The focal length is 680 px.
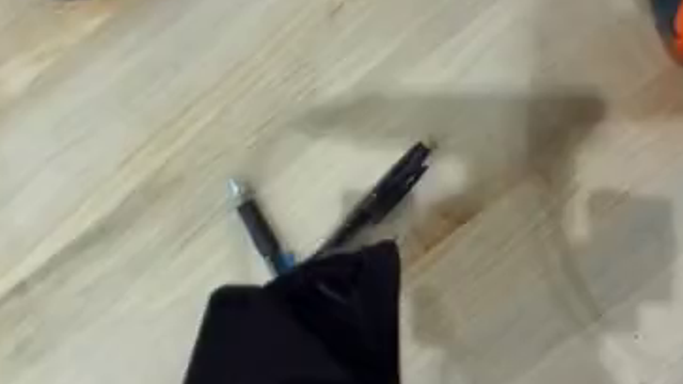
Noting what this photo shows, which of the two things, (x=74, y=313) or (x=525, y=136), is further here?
(x=74, y=313)

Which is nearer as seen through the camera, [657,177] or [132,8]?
[657,177]

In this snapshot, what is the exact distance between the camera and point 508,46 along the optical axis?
1.294 ft

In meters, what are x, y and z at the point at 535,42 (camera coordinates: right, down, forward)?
(0.113, -0.087, 0.392)

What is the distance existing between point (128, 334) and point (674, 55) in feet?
1.190

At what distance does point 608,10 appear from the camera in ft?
1.267

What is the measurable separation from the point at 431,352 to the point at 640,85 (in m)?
0.198

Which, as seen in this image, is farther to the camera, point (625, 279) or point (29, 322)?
point (29, 322)

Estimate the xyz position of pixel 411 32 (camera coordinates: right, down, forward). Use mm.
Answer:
(41, -93, 402)

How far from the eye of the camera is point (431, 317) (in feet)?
1.318

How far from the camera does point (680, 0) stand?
366 mm

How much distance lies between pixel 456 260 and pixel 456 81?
0.345 feet

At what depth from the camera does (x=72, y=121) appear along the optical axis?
1.415ft

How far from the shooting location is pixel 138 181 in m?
0.426

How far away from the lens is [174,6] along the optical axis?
1.386ft

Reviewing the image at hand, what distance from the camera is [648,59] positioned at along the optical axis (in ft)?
1.258

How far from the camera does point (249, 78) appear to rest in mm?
416

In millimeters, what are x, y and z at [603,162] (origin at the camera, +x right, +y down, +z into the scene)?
(152, -17, 387)

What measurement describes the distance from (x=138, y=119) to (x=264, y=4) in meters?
0.102

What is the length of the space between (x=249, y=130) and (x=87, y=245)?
12.1cm

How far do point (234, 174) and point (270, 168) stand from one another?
0.86 inches
